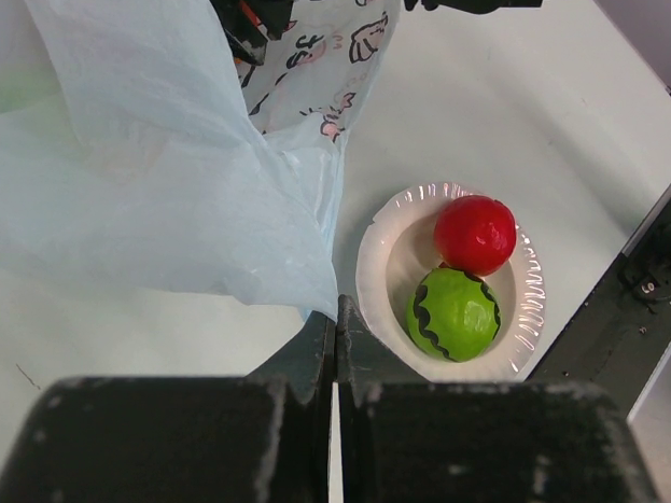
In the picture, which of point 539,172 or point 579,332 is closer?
point 579,332

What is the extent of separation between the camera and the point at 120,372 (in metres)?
0.333

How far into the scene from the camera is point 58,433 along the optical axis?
0.032 meters

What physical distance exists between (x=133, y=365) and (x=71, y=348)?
47 mm

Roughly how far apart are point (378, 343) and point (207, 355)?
0.947 feet

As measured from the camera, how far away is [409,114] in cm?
47.9

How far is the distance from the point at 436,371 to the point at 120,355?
0.878 feet

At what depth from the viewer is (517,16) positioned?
0.578 meters

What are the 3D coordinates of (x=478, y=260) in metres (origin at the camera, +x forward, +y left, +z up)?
(0.373, -0.128, -0.007)

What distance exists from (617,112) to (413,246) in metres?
0.423

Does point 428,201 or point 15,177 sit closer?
point 15,177

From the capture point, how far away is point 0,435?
302mm

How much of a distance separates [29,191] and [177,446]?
0.342 meters

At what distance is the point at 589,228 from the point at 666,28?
0.397 meters

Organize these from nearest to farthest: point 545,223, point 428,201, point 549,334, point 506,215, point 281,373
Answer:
point 281,373, point 506,215, point 428,201, point 549,334, point 545,223

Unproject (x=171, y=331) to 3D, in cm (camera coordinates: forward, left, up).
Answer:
(35.2, 13.7, -6.6)

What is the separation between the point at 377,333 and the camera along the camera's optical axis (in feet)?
1.208

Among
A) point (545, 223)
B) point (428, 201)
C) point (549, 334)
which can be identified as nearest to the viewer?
point (428, 201)

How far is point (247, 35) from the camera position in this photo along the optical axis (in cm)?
33.1

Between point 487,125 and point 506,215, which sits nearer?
point 506,215

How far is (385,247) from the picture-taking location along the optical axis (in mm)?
393

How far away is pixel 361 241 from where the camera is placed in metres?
0.385

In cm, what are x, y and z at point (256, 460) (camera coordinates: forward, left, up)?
(3.1, 0.6, -1.6)
